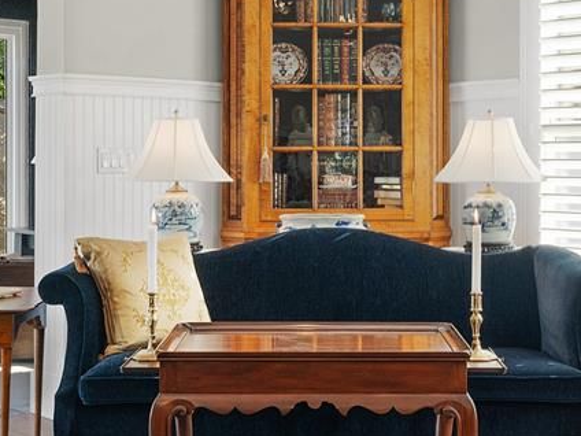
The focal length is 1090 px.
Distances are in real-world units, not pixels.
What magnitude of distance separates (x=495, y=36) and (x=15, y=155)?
3.67 m

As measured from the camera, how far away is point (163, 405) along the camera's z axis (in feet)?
9.29

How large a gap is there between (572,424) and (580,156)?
165 centimetres

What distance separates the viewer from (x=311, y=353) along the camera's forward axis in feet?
9.31

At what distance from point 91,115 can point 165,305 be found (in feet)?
4.63

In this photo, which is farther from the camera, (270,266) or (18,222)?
(18,222)

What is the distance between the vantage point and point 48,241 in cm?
506

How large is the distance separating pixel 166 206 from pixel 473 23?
1849mm

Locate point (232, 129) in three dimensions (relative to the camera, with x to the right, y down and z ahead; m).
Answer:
(-0.28, -0.43, 5.36)

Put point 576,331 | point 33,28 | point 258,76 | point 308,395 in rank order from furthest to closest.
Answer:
point 33,28 > point 258,76 > point 576,331 > point 308,395

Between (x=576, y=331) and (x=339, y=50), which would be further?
(x=339, y=50)

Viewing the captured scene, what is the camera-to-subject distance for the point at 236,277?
4.40 meters

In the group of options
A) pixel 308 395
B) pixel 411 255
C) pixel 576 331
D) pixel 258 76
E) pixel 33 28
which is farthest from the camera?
pixel 33 28

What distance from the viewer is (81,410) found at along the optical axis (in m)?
3.66

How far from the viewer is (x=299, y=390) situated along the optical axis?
9.39 feet

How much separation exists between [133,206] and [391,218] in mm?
1238

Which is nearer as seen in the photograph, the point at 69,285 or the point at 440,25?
the point at 69,285

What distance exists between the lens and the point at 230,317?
4389 mm

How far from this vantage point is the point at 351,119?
210 inches

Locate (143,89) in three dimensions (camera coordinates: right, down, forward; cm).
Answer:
(-70, -61, 520)

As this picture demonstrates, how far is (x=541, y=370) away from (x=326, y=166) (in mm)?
1952

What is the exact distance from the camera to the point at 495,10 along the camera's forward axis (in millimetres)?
5259

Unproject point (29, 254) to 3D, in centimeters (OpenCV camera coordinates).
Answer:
(-171, 24, 726)
